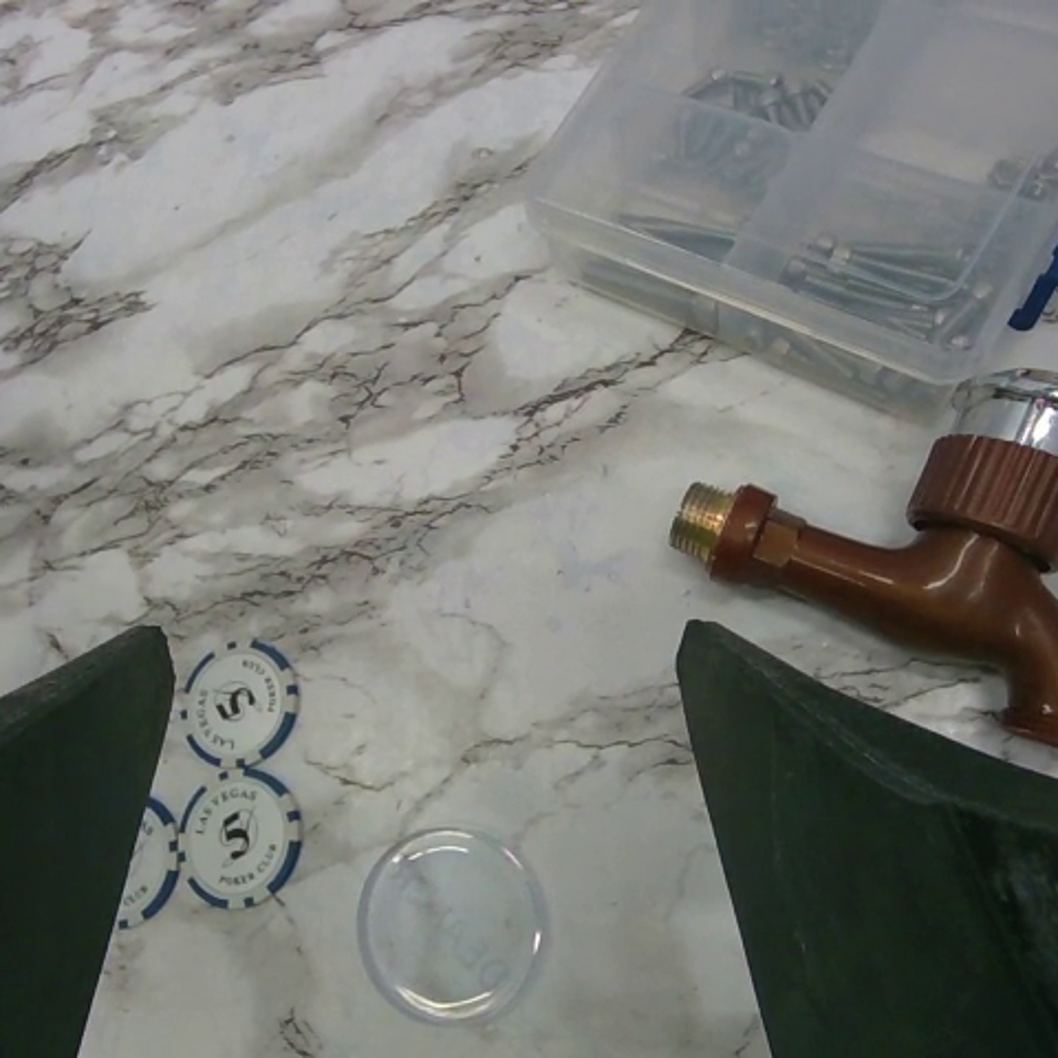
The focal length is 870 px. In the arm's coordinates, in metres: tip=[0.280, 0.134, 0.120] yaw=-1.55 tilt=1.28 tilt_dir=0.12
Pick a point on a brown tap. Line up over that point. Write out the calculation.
Brown tap: pixel (1008, 494)
Going straight down, the gripper lands at: (551, 740)
Gap right in the image: about 0.116 m
Gap up in the image: about 0.043 m
Image right, in the arm's axes = (cos(yaw), sin(yaw)) = (cos(-1.55), sin(-1.55)) = (0.021, -1.000)
Image up, in the arm's axes = (-sin(yaw), cos(yaw)) = (1.000, 0.021)
Move = gap right * image right + gap up * image up = 0.116 * (0.021, -1.000) + 0.043 * (1.000, 0.021) = (0.045, -0.115) m
Goal = tip + move = (0.280, 0.134) + (0.045, -0.115) = (0.325, 0.019) m
Length of the move = sqrt(0.045^2 + (-0.115)^2) = 0.123 m
Lined up to begin with (within 0.02 m)? 0.123 >= 0.02, so no
